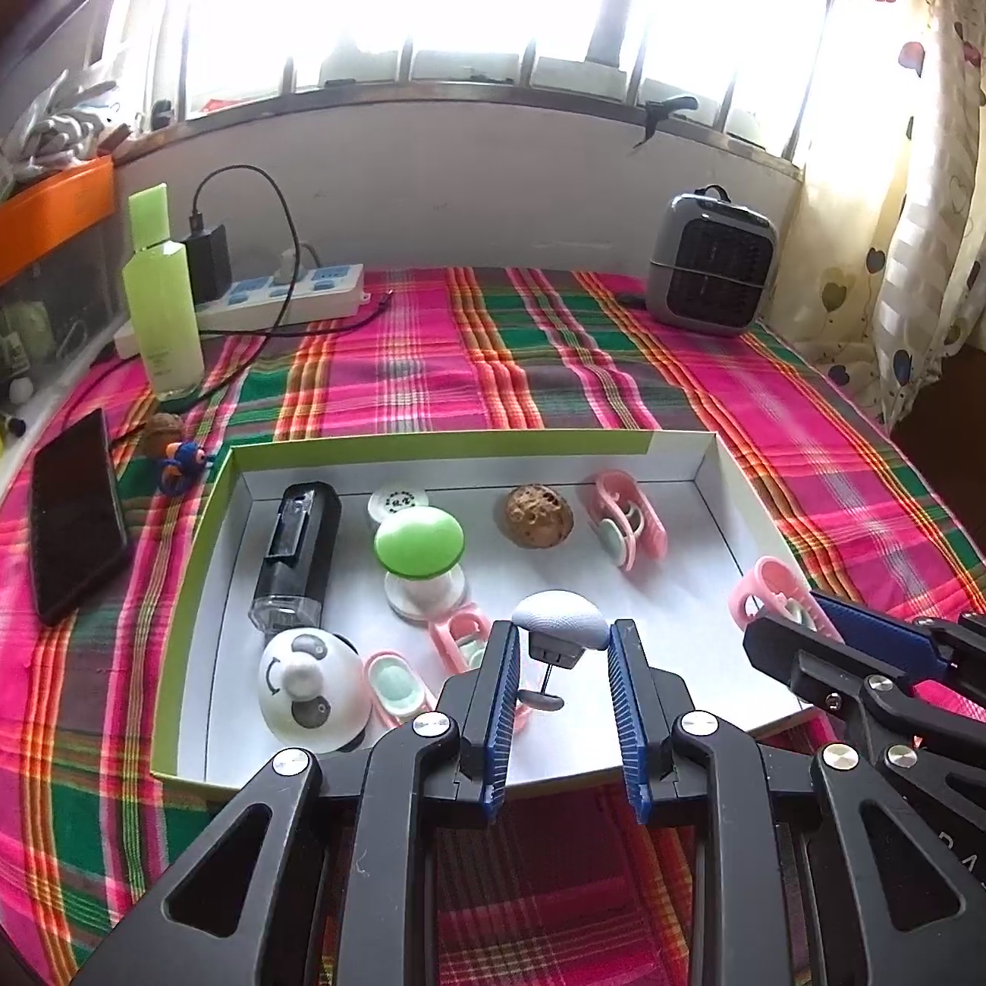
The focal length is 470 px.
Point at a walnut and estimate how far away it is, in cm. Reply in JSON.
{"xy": [538, 516], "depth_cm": 19.0}
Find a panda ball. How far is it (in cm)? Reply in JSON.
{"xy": [309, 687], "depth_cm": 12.6}
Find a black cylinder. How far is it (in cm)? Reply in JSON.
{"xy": [297, 554], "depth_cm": 15.7}
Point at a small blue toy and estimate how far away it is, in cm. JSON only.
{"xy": [180, 460], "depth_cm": 18.5}
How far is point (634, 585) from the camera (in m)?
0.203
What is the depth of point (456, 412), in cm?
26.7
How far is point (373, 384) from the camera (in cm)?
27.4
